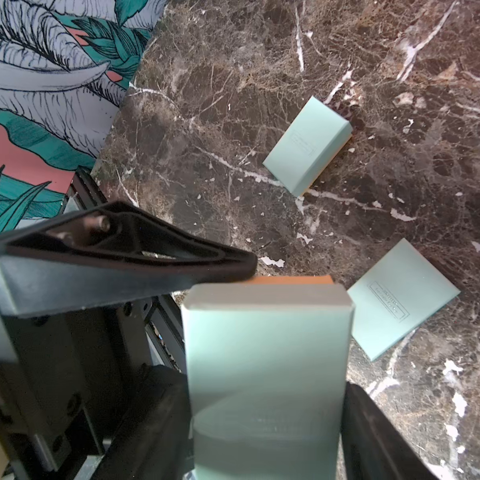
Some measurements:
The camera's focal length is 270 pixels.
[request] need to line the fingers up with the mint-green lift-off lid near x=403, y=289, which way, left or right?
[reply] right
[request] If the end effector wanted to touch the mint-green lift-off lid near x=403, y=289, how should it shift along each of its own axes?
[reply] right: 10.9 centimetres, then down: 3.2 centimetres, then forward: 11.0 centimetres
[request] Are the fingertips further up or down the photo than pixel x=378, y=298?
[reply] down
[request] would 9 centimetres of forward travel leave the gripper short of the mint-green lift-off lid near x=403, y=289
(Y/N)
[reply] Y
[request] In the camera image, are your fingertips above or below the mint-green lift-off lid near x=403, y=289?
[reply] below
